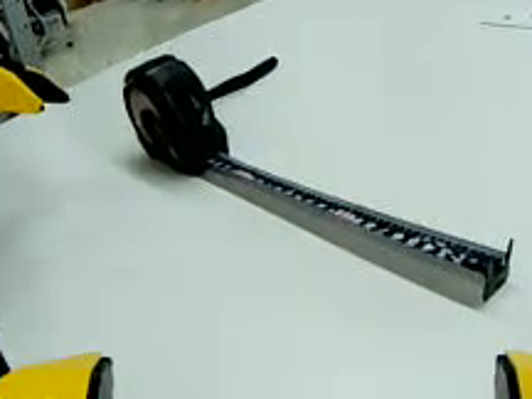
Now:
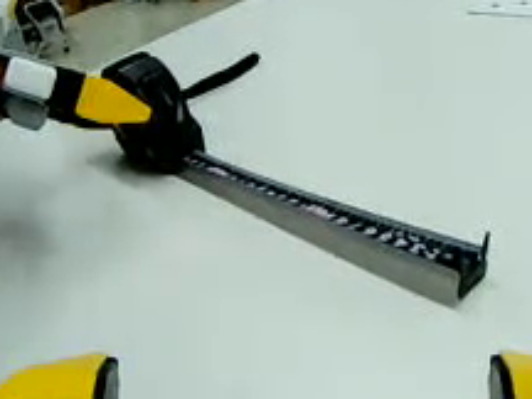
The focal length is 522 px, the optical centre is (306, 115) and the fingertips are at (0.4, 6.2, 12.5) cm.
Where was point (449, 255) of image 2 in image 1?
[474, 259]
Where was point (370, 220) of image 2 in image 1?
[397, 225]
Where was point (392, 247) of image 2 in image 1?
[419, 252]
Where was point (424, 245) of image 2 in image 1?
[451, 250]
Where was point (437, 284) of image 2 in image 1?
[461, 287]
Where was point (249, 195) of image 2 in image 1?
[276, 199]
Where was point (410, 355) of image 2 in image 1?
[426, 360]
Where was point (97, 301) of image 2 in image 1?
[114, 300]
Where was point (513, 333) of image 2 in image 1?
out of view
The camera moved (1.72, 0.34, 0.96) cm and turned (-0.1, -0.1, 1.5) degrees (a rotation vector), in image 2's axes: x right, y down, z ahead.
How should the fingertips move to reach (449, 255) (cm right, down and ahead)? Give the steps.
In image 1: (474, 259)
Lens distortion: too large to triangulate
Estimated depth ~ 22.7 cm
Right of the camera ~ 6.5 cm
Down from the camera ~ 6.4 cm
Offset = (right, down, depth) - fingertips = (6.5, 6.4, 22.7) - (0.4, 6.2, 12.5) = (6.1, 0.2, 10.2) cm
If I closed now, would that point be between the fingertips? no
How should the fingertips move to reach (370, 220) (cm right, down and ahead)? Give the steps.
In image 1: (397, 225)
Lens distortion: small
Without the rotation = (397, 225) rotated by (0.1, 0.1, -1.5) degrees = (401, 222)
Shift in x = 401 - 370 = 31 px
Pixels from centre = 401 - 306 = 95 px
Depth = (focal length * move right - pixels from centre * move ahead) / shift = (522 * 1.72 - 95 * 0.96) / 31 = (897.84 - 91.2) / 31 = 806.64 / 31 = 26.0 cm
Right of the camera = (x - centre x) * depth / focal length = (370 - 306) * 26.0 / 522 = 3.2 cm
Down from the camera = (y - centre y) * depth / focal length = (220 - 115) * 26.0 / 522 = 5.2 cm
Offset = (right, down, depth) - fingertips = (3.2, 5.2, 26.0) - (0.4, 6.2, 12.5) = (2.8, -1.0, 13.5) cm
If I closed now, would that point be between the fingertips? no
